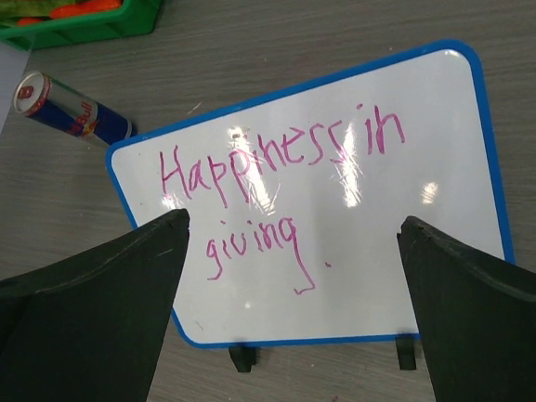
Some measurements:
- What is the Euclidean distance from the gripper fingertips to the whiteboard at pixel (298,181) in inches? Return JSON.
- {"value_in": 4.7}
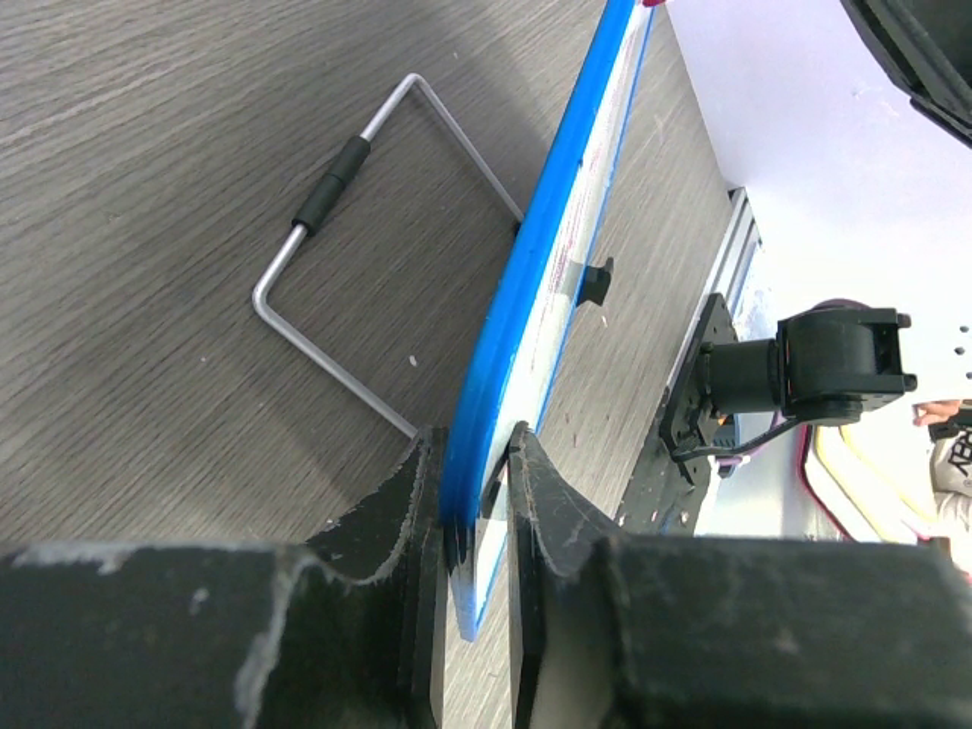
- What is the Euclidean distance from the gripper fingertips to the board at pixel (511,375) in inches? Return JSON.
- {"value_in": 1.8}
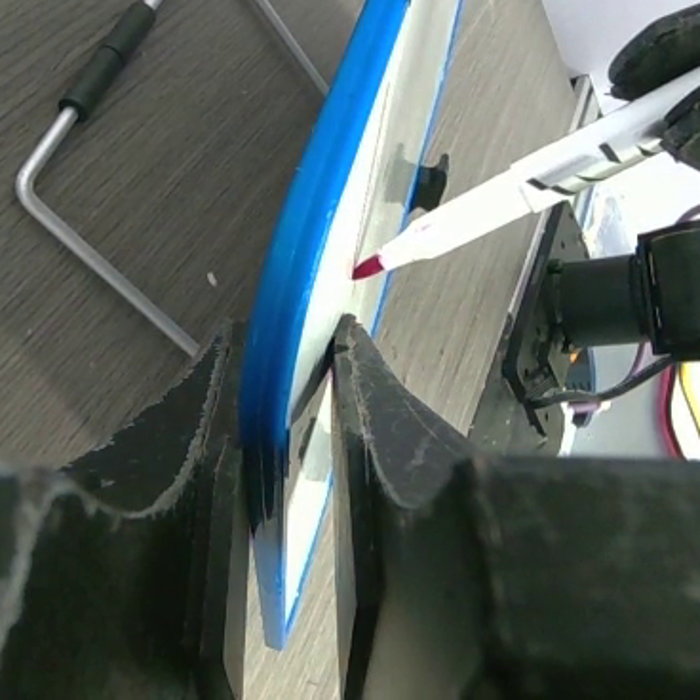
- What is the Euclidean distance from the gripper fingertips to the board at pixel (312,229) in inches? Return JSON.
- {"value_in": 2.1}
